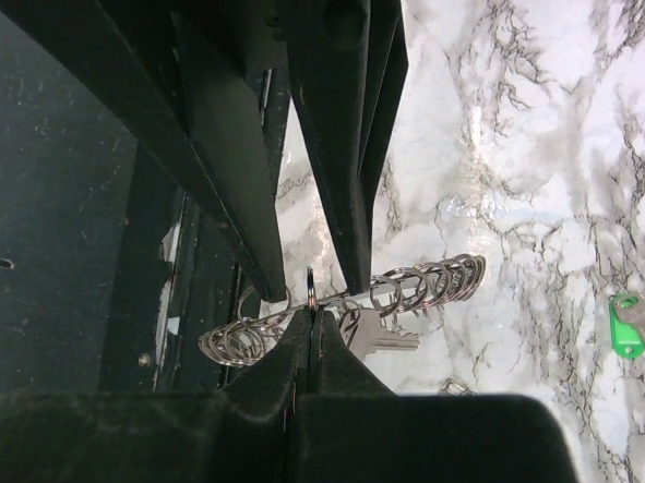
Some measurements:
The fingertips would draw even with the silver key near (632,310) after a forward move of 10.1cm.
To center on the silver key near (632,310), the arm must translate right.
